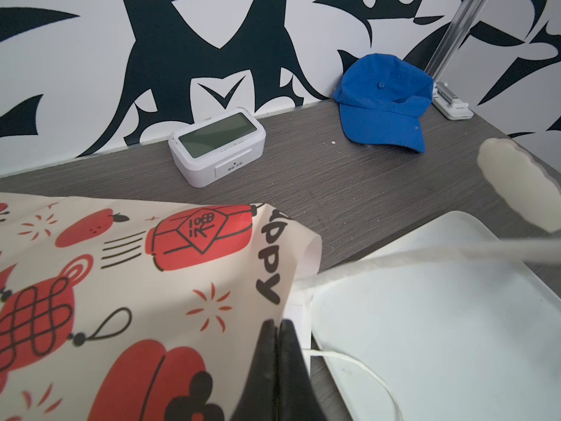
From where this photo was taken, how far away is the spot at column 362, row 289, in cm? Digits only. 29.3
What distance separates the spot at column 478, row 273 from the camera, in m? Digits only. 0.327
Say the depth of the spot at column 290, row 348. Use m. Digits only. 0.079
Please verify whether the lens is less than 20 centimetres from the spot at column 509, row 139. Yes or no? No.
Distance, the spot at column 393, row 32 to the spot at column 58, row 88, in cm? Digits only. 62.0
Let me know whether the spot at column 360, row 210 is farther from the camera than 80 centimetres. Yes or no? No.
